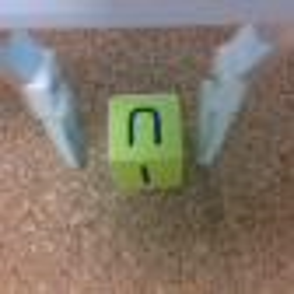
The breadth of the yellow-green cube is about 31 mm.
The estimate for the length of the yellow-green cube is 43 mm.
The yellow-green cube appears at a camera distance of 159 mm.
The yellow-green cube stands 34 mm high.
